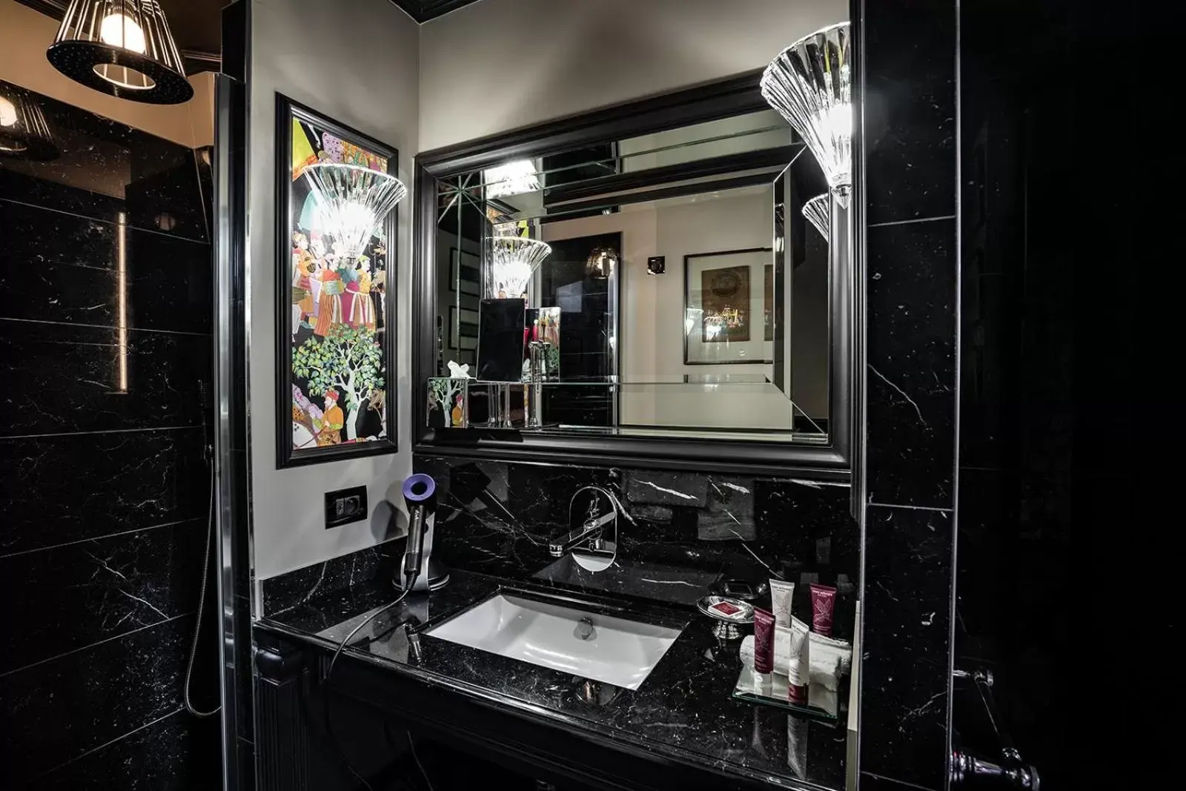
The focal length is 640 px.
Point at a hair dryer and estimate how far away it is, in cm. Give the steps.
Position in the image: (420, 537)
Edge pixels: (420, 474), (420, 589)
Span in pixels = 589 - 474 = 115 px
True span ~ 27.3 cm
Depth = focal length * true span / span in pixels = 640 * 27.3 / 115 = 151.9 cm
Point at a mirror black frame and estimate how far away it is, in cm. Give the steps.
Position in the image: (593, 444)
Edge pixels: (426, 152), (846, 480)
Span in pixels = sqrt((846 - 426)**2 + (480 - 152)**2) = 533 px
True span ~ 118.5 cm
Depth = focal length * true span / span in pixels = 640 * 118.5 / 533 = 142.3 cm
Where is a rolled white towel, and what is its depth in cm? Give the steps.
Position in the image: (818, 656)
Edge pixels: (741, 646), (852, 664)
Span in pixels = sqrt((852 - 741)**2 + (664 - 646)**2) = 112 px
True span ~ 18.4 cm
Depth = focal length * true span / span in pixels = 640 * 18.4 / 112 = 105.1 cm
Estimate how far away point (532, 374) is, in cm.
154.7
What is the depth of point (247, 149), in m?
1.33
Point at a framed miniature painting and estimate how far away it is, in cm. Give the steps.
Position in the image: (333, 290)
Edge pixels: (326, 118), (337, 457)
Span in pixels = sqrt((337 - 326)**2 + (457 - 118)**2) = 339 px
True span ~ 77.9 cm
Depth = focal length * true span / span in pixels = 640 * 77.9 / 339 = 147.1 cm
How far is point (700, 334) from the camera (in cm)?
135.0
